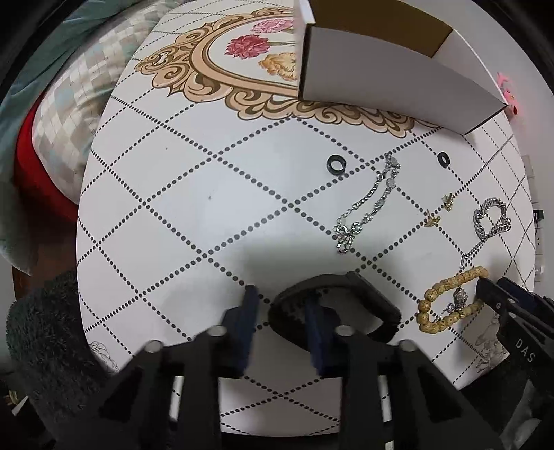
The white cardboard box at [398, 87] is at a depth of 10.7 cm.
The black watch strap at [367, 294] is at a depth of 11.6 cm.
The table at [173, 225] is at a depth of 13.3 cm.
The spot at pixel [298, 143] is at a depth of 13.7 cm.
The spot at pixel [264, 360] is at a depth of 12.6 cm.
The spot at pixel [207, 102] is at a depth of 14.0 cm.
